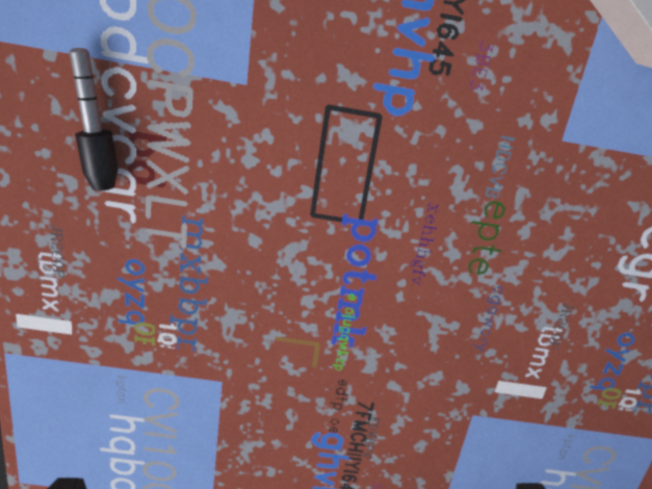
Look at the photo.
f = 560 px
From the look of it, point (628, 40) is 18.8 centimetres from the camera.
Point (630, 168) lies at roughly 21.6 centimetres from the camera.
The distance from point (493, 268) to the plug located at (93, 132) is 16.8 centimetres.
In this image, the depth of point (167, 8) is roughly 20.4 centimetres.
Between the plug located at (93, 132) and point (213, 282), the one that comes first in depth is the plug located at (93, 132).
Measured from the camera, point (493, 268) is 23.9 centimetres away.
Looking through the camera, point (550, 274) is about 23.8 centimetres away.
